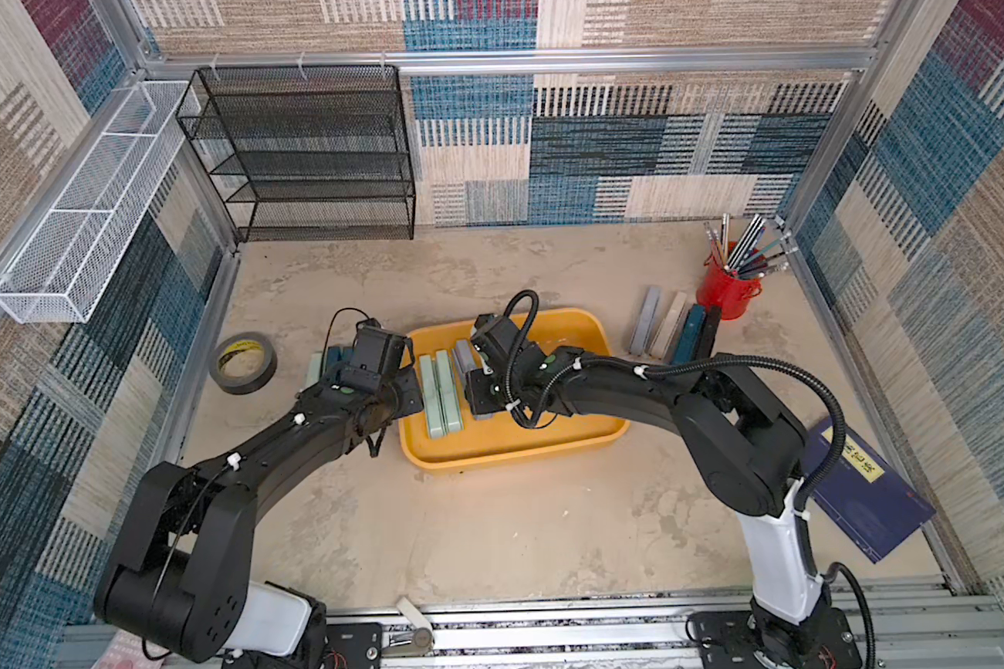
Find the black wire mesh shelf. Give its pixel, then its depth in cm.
(289, 152), 111.0 cm
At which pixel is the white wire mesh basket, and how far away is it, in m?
(65, 267), 0.721 m
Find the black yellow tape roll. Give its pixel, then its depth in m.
(241, 365), 1.031 m
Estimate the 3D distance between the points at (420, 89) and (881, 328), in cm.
89.3
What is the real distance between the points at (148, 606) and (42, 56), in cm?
70.2
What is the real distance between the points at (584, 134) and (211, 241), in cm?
78.4
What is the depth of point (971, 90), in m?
0.797
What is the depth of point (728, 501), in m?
0.555
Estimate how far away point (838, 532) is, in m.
0.845
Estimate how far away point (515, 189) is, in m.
1.197
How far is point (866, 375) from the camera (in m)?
1.040
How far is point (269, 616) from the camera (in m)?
0.575
